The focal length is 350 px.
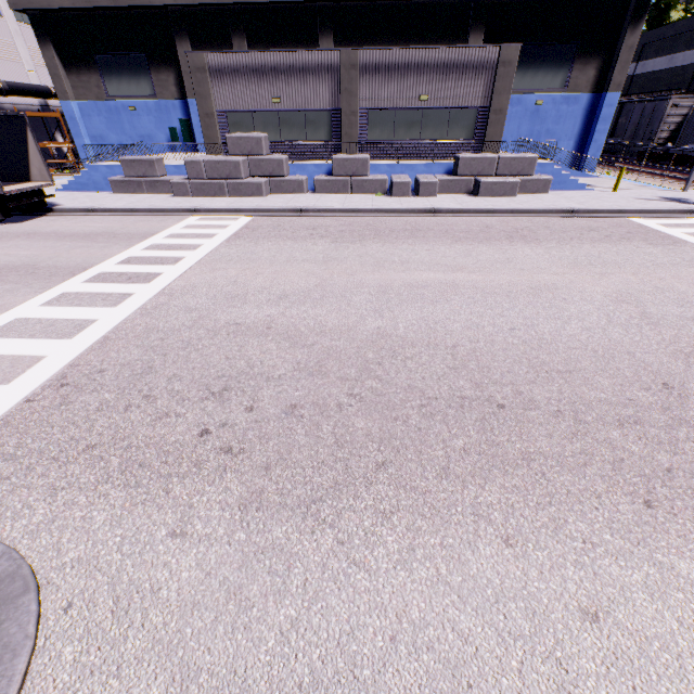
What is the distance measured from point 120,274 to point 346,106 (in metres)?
15.7

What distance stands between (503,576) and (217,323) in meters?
6.35

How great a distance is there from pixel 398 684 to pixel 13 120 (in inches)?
896

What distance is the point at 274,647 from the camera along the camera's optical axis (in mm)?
2740

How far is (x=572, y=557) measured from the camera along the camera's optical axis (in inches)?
129

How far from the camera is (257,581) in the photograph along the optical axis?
10.3 feet

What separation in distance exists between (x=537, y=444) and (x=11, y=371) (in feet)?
27.2

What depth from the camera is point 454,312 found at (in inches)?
297

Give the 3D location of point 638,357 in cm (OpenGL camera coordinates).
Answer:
(509, -18, -607)

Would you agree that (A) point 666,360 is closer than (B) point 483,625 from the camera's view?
No

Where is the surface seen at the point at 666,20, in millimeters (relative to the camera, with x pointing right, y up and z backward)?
(33821, 34625, -36750)

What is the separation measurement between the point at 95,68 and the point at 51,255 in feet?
79.9

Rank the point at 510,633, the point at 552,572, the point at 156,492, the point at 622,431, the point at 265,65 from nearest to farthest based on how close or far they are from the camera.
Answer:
the point at 510,633
the point at 552,572
the point at 156,492
the point at 622,431
the point at 265,65

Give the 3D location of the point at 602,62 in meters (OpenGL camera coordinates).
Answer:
(17.44, 19.44, -23.70)

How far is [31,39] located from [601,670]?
50870 millimetres

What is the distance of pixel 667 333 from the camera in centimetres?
674

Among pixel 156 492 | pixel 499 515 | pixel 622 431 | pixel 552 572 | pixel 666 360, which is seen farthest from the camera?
pixel 666 360

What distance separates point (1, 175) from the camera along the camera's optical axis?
635 inches

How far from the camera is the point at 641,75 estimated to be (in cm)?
3659

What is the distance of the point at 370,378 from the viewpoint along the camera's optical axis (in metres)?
5.62

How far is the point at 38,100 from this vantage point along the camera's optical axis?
31516 mm

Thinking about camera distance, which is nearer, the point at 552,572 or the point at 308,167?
the point at 552,572

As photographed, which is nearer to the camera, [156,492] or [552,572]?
[552,572]
